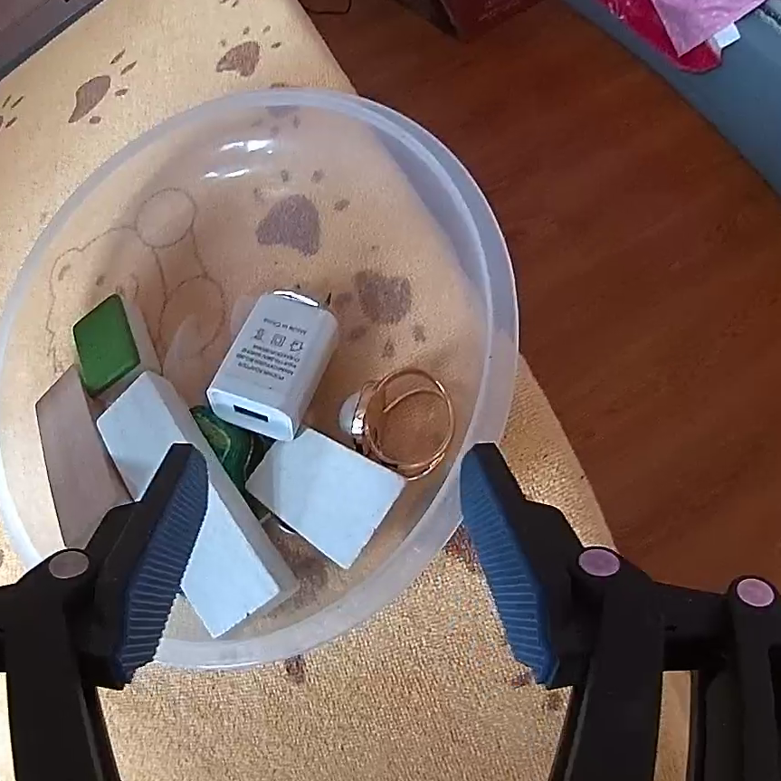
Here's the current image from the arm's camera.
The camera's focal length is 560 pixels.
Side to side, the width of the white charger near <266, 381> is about 3.1 cm.
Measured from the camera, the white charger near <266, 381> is 17.4 cm away.
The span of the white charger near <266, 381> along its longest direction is 5.0 cm.
